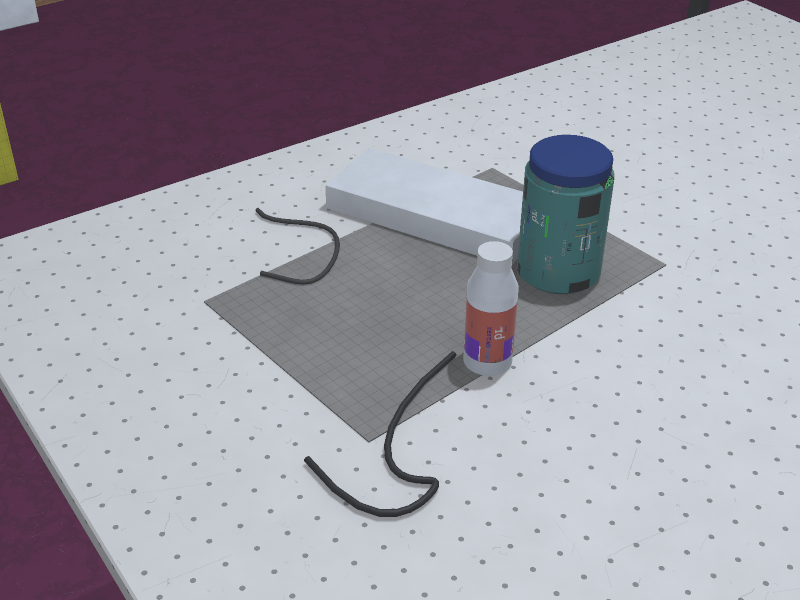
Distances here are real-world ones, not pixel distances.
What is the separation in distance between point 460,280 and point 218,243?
0.863 ft

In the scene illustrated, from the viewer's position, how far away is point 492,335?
0.975 meters

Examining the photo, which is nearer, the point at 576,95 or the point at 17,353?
the point at 17,353

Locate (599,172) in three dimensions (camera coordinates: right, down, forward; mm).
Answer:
(185, -118, 1023)

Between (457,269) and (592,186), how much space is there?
0.177 m

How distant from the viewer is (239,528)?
0.862 meters

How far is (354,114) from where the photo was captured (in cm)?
330.6

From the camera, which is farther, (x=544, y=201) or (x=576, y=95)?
(x=576, y=95)

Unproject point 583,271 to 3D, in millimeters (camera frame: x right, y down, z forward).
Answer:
(180, -28, 1083)

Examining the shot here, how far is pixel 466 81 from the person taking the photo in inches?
137.14

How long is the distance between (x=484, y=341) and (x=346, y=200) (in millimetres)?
298

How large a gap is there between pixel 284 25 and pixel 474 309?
3.045 meters

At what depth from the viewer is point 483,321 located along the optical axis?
968 millimetres

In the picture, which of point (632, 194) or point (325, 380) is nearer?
point (325, 380)

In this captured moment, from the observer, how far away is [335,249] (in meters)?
1.154

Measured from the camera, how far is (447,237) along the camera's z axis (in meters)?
1.160

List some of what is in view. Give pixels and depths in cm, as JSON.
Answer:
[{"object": "jar", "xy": [565, 213], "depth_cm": 103.8}]

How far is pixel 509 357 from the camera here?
100.3 centimetres
